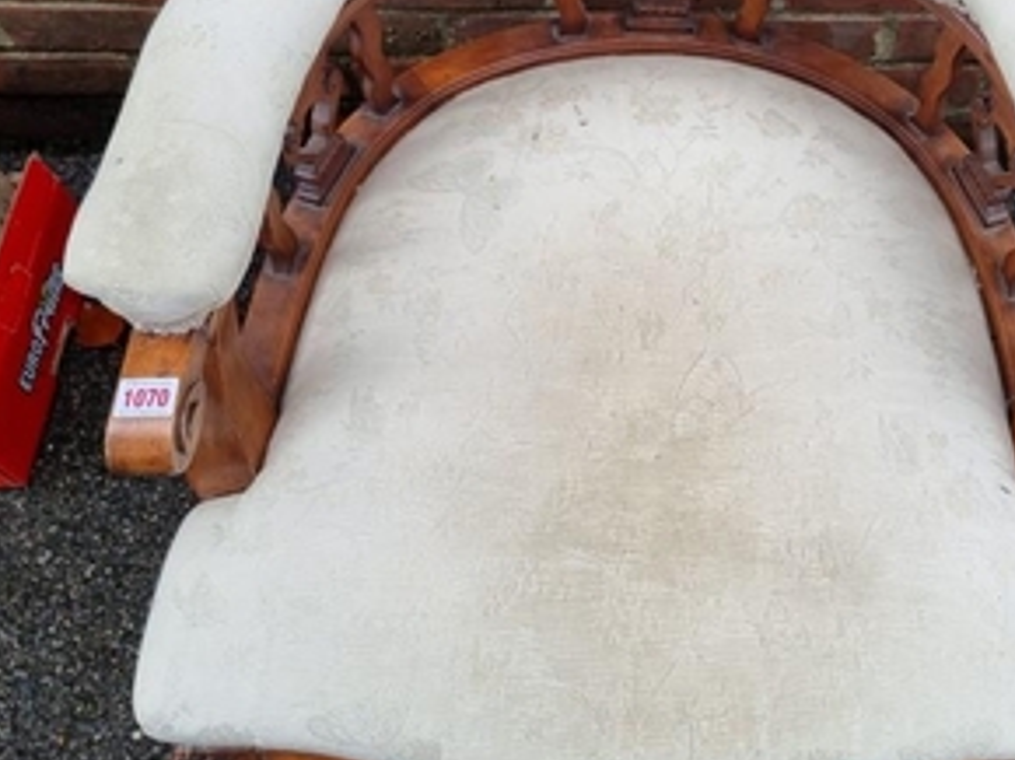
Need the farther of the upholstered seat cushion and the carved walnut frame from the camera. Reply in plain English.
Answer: Of the two, the upholstered seat cushion and the carved walnut frame, the farther is the carved walnut frame.
